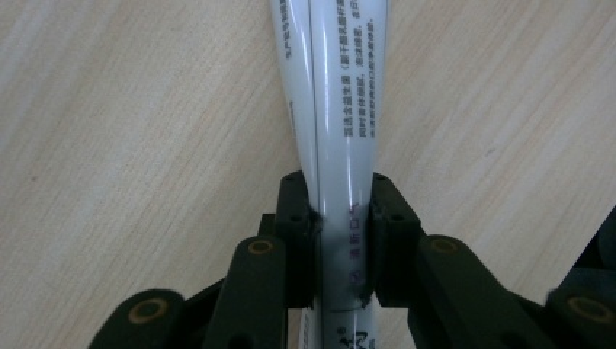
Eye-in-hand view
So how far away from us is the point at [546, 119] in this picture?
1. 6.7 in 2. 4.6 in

2.

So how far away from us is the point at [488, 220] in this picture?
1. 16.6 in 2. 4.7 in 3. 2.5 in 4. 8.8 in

2.

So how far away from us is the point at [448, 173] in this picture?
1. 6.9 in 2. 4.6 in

2.

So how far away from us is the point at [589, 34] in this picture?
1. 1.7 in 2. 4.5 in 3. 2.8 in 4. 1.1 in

2.

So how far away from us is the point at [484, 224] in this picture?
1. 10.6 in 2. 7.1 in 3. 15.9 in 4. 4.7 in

4.

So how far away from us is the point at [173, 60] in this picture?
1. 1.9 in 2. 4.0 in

2.

